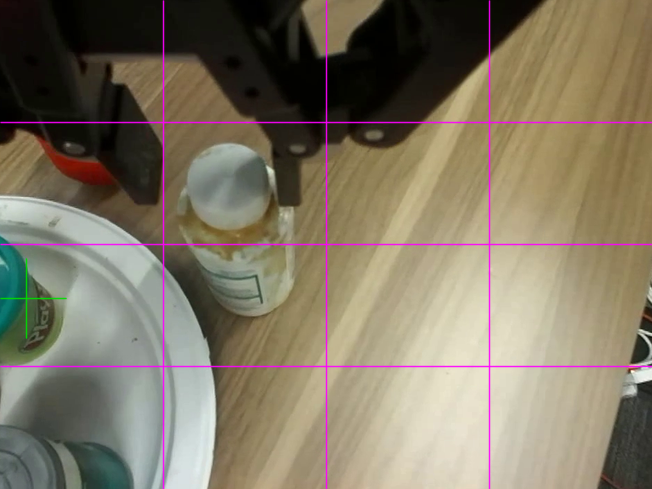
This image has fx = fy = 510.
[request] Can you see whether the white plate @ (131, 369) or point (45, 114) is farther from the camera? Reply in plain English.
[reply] For the white plate @ (131, 369) versus point (45, 114), the deeper object is the white plate @ (131, 369).
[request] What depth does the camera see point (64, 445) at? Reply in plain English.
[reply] Looking through the camera, point (64, 445) is about 17.0 cm away.
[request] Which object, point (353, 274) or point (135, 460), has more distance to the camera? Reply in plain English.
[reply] Of point (353, 274) and point (135, 460), the more remote from the camera is point (353, 274).
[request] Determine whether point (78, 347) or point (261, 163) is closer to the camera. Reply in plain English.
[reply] Measured from the camera, the closer of point (78, 347) and point (261, 163) is point (261, 163).
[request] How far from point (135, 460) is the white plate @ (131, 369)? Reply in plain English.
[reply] Measured point to point, the white plate @ (131, 369) and point (135, 460) are 3.8 cm apart.
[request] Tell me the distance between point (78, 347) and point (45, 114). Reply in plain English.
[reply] A straight line from point (78, 347) to point (45, 114) would be 15.7 cm long.
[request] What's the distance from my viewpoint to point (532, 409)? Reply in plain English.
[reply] Point (532, 409) is at a depth of 23.3 cm.
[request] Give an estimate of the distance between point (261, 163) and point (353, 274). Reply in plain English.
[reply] A string stretched from point (261, 163) to point (353, 274) would measure 10.4 cm.
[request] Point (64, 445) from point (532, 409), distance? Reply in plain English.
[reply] distance from point (64, 445) to point (532, 409) is roughly 19.2 cm
